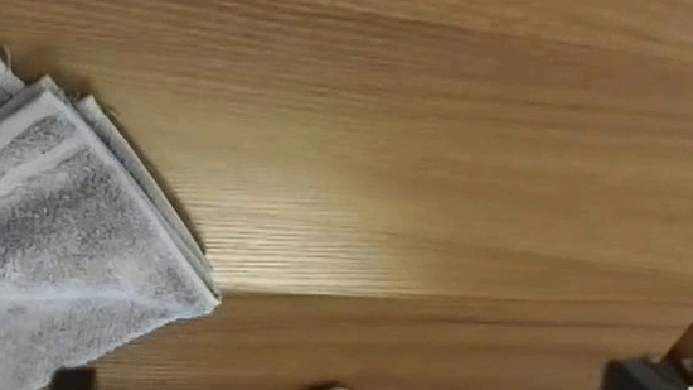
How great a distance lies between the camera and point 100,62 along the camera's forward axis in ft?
1.367

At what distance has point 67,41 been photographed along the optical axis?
15.96 inches

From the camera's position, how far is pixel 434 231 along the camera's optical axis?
1.776 ft

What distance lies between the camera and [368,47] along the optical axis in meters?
0.456

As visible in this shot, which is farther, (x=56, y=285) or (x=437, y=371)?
(x=437, y=371)

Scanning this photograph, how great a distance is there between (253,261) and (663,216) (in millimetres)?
248

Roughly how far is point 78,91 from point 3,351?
0.519 ft

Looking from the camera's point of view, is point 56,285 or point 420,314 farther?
point 420,314

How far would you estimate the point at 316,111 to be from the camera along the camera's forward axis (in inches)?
18.46

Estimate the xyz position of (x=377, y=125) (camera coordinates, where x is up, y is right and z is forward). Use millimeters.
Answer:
(34, 14, 484)

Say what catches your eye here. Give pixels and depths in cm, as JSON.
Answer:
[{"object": "brown table", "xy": [397, 70], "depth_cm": 46.8}]

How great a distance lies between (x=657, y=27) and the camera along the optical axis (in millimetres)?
500

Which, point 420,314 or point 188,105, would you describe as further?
point 420,314

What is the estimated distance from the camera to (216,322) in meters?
0.534

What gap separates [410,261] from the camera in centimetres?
55.1

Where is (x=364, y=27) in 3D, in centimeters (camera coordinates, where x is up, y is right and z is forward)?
(7.7, 0.7, 44.8)

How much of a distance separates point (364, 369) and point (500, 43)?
0.755 ft

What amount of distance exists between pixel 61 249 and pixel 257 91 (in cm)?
12.3
